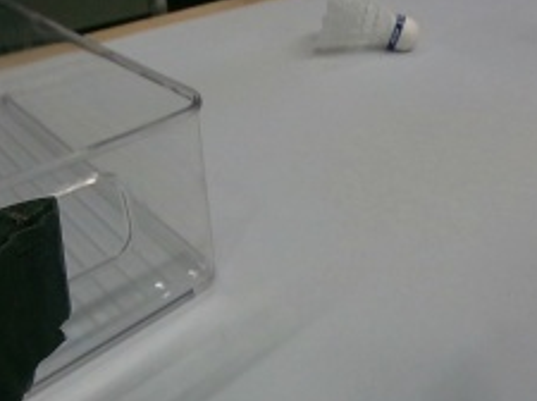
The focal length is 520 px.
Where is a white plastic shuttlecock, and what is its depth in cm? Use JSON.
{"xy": [361, 25], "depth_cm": 40.2}
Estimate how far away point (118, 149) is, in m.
0.149
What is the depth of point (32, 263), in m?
0.077
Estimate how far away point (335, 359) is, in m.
0.179
